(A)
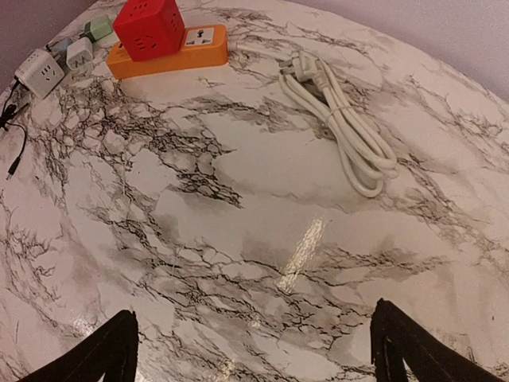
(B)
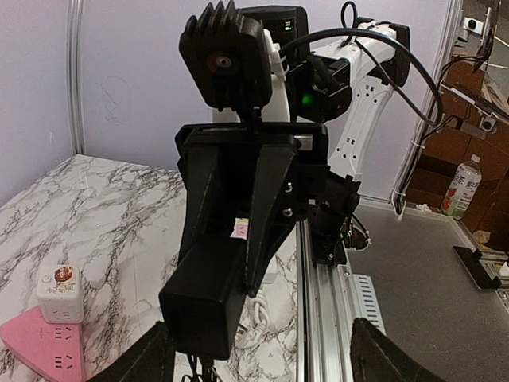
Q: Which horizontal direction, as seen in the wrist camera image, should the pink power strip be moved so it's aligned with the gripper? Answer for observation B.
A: right
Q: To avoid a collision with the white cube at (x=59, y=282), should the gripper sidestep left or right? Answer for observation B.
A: right
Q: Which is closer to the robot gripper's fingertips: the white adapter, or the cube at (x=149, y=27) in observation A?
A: the cube
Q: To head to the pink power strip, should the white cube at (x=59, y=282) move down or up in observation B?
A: down
